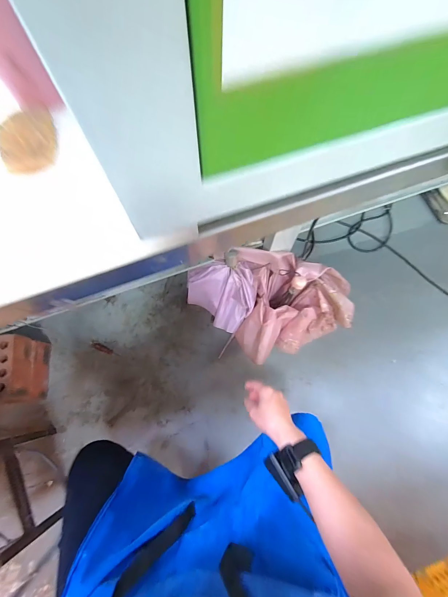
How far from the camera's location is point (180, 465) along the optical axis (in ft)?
2.789

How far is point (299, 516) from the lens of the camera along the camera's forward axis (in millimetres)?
432

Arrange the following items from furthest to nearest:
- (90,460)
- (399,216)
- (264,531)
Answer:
1. (399,216)
2. (90,460)
3. (264,531)

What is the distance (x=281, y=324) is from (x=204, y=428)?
415mm

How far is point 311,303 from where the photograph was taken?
89.4cm

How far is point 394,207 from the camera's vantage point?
1.090 meters

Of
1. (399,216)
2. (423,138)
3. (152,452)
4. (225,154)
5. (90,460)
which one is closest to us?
(225,154)

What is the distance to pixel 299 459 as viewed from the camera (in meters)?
0.384

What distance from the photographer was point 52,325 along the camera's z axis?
93.8cm

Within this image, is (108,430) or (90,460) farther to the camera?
(108,430)

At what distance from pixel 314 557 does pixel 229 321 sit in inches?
22.30

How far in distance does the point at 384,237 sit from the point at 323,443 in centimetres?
84.4

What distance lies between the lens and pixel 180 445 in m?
0.859

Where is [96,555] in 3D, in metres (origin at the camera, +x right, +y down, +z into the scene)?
(-0.197, 0.396, 0.426)

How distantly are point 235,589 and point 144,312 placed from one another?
0.778 m

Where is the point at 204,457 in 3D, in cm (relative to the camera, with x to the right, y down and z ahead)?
(-5.9, 49.4, 85.6)

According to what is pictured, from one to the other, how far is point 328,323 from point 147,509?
2.309 ft

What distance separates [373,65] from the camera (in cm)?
13.9

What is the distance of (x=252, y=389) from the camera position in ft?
1.716

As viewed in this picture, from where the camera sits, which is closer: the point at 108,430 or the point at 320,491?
the point at 320,491

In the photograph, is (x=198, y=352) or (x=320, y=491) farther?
(x=198, y=352)

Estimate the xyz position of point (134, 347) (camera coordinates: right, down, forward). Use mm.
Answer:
(-292, 159, 899)

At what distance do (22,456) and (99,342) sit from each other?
1.225ft
